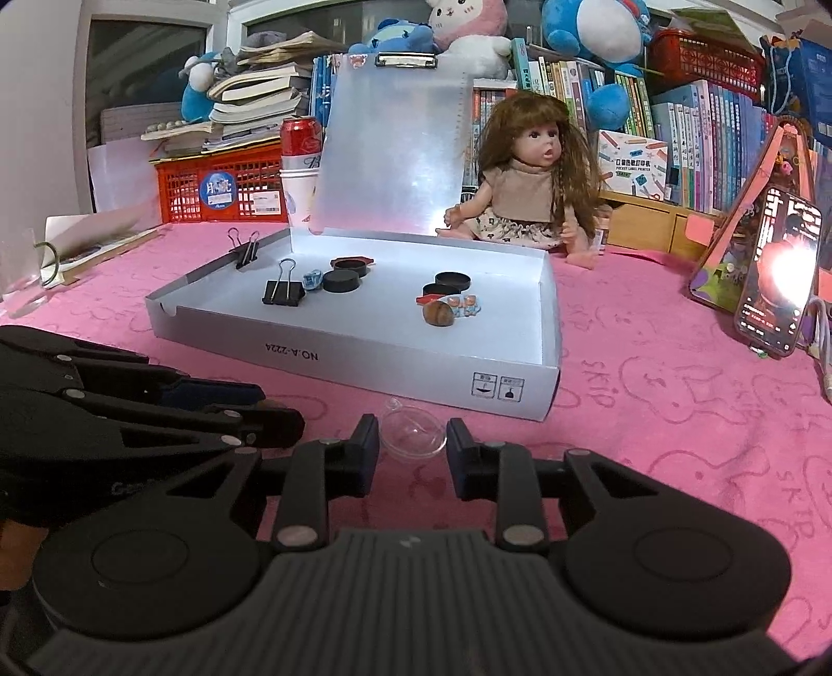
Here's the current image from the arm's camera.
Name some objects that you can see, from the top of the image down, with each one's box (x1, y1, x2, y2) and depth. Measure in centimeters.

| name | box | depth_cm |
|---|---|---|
| blue plush toy | [542, 0, 652, 131] | 43.5 |
| blue plush toy | [348, 19, 436, 54] | 54.6 |
| blue plush toy | [179, 52, 219, 123] | 61.9 |
| transparent clipboard | [310, 54, 472, 235] | 54.0 |
| doll with brown hair | [436, 90, 600, 268] | 47.4 |
| red soda can | [280, 116, 322, 157] | 51.8 |
| red plastic basket | [156, 144, 288, 223] | 64.4 |
| black binder clip | [228, 227, 259, 270] | 36.6 |
| black binder clip | [263, 258, 305, 307] | 32.0 |
| black round cap | [333, 258, 368, 277] | 39.0 |
| black round cap | [322, 269, 360, 293] | 34.2 |
| black round cap | [435, 271, 471, 293] | 35.9 |
| black round cap | [423, 283, 461, 296] | 34.2 |
| brown nut | [422, 301, 454, 327] | 28.7 |

